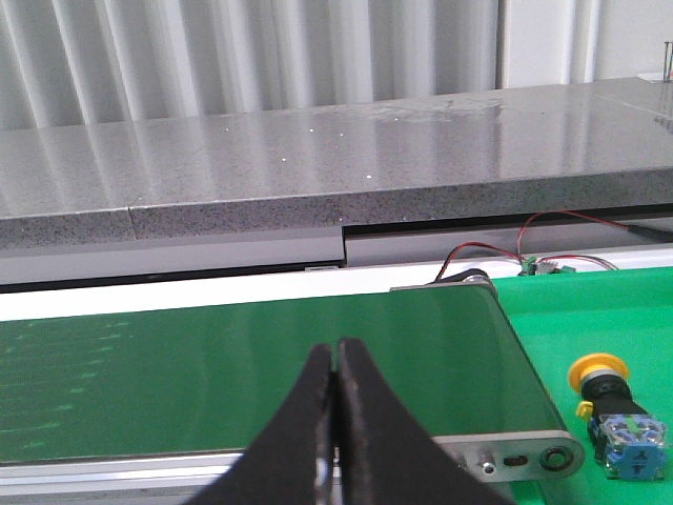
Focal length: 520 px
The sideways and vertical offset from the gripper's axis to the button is seventeen centimetres right and fourteen centimetres down.
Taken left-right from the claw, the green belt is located five centimetres left.
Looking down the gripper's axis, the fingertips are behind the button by sixteen centimetres.
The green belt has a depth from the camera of thirty-three centimetres.
